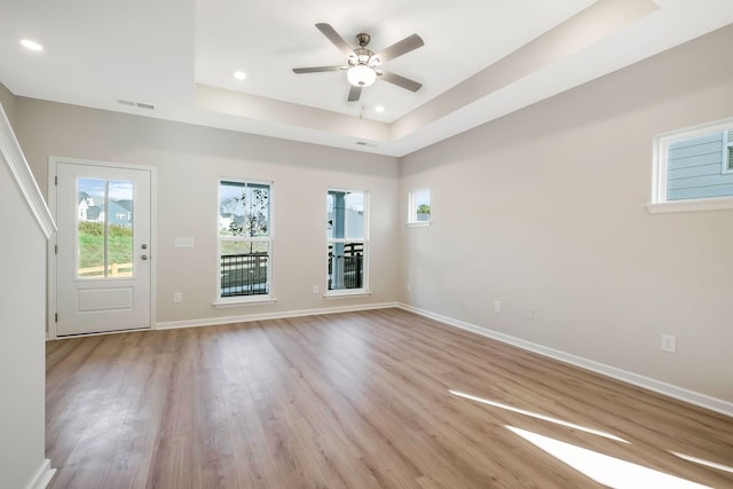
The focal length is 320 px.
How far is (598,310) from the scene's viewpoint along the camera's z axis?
10.0ft

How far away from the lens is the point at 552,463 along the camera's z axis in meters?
1.76

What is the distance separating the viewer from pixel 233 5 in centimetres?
257

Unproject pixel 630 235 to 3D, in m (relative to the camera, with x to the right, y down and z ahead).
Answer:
(2.34, -0.08, 2.85)

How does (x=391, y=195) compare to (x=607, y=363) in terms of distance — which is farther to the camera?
(x=391, y=195)

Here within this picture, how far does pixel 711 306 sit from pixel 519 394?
1566mm

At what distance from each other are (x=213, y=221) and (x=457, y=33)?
12.5 ft

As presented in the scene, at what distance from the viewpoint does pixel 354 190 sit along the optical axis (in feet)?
18.7

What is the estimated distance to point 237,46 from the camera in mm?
3115

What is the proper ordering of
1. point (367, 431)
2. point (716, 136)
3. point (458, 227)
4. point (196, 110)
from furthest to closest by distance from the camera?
point (458, 227)
point (196, 110)
point (716, 136)
point (367, 431)

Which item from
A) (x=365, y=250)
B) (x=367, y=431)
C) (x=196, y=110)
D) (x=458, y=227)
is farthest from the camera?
(x=365, y=250)

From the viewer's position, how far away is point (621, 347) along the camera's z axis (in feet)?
9.50

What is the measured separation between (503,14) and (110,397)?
435 cm

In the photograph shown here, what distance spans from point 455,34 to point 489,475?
3.37 metres

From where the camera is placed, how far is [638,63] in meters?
2.79

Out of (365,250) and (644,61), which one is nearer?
(644,61)

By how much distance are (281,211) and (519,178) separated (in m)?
3.39

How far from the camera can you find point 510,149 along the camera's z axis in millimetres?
3939

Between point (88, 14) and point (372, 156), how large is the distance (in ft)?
13.3

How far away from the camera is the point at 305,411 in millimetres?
2266

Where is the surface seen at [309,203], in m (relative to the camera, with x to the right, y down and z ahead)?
(-0.92, -0.67, 5.22)

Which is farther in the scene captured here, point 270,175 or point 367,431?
point 270,175

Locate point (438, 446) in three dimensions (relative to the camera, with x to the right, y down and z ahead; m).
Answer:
(0.42, 1.19, 1.90)
